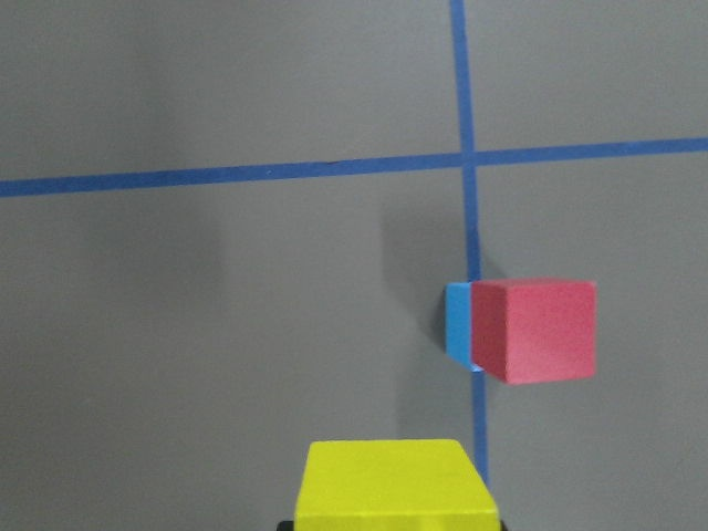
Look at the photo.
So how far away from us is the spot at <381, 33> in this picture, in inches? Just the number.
13.6
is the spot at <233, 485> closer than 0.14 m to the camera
no
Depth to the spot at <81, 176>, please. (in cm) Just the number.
32.4
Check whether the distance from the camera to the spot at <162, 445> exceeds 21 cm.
yes
